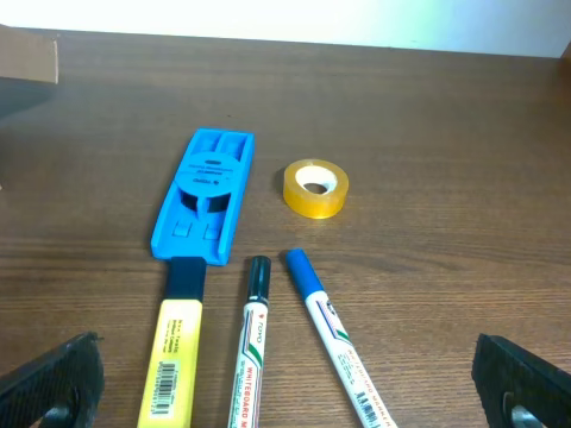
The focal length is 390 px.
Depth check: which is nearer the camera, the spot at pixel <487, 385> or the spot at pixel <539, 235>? The spot at pixel <487, 385> is in front.
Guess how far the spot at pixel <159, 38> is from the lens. The camera is 54.3 cm from the spot at pixel <159, 38>.
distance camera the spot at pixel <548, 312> Estimated at 27.2 cm.
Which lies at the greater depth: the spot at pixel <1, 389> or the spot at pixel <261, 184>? the spot at pixel <261, 184>
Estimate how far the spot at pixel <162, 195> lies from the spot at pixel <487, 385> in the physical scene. About 28.2 cm, straight-line.
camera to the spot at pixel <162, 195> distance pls Estimated at 32.2 cm.
